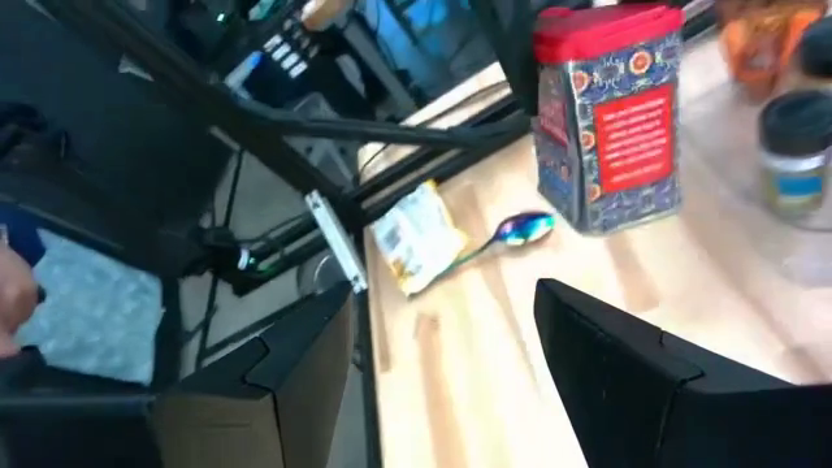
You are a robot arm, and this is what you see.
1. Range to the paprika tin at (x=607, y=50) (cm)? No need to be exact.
15 centimetres
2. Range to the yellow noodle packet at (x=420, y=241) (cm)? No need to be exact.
53 centimetres
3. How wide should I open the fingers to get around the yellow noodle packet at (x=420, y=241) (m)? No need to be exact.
0.10 metres
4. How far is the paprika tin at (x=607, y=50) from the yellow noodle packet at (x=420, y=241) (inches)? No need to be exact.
16 inches
